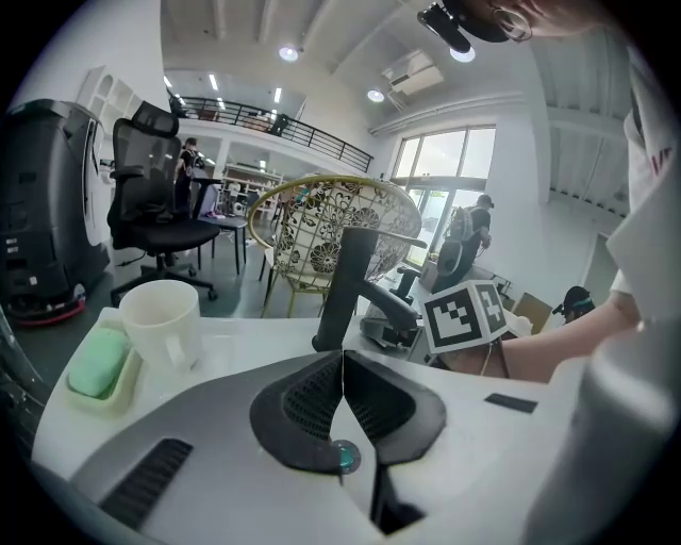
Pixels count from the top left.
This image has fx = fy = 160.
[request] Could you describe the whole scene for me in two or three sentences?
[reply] This is a wide fisheye view of a bright, high-ceilinged indoor space with an upper level behind a railing and tall windows at the back. In the foreground, a black gripper is in front of a white surface with a black tap, a white mug and a green bar in a pale dish. Behind it are chairs and a large dark machine, with a few people around the room and someone leaning in close on the right.
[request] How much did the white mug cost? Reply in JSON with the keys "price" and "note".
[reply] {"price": null, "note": "The photo doesn't show what the mug cost, so I can't tell."}
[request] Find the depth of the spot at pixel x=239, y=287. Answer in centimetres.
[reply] The camera is 109.6 cm from the spot at pixel x=239, y=287.
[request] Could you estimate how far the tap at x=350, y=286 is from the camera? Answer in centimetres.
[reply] 19.3 cm from the camera.
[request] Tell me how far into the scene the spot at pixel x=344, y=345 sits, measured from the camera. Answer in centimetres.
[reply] Estimated at 24.7 cm.
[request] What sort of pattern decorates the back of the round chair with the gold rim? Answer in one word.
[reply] Floral
